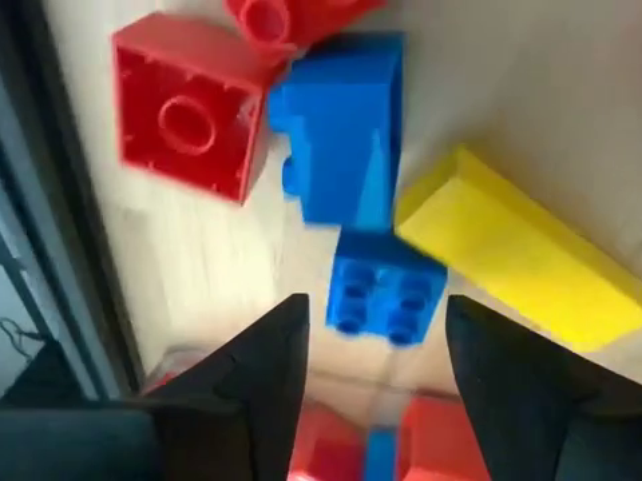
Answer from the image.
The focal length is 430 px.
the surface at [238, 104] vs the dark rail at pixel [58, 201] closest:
The surface at [238, 104]
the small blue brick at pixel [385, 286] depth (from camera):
114mm
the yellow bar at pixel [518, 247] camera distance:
106mm
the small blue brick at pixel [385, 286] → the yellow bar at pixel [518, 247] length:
35mm
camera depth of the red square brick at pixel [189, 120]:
100mm
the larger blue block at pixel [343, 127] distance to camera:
76mm
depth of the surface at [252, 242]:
147mm
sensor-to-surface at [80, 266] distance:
153mm
